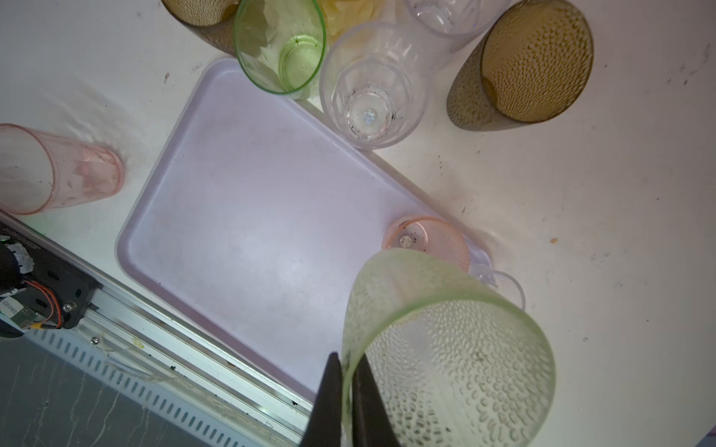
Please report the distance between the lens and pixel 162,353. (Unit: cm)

33.0 cm.

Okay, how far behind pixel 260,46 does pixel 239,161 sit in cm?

6.2 cm.

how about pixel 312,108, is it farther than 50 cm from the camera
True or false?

False.

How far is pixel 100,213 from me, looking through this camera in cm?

30.1 cm.

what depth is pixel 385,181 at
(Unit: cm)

28.7 cm.

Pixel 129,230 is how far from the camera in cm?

30.1 cm.

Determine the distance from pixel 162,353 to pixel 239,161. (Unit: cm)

25.9 cm.

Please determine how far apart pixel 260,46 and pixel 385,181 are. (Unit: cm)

17.3 cm.

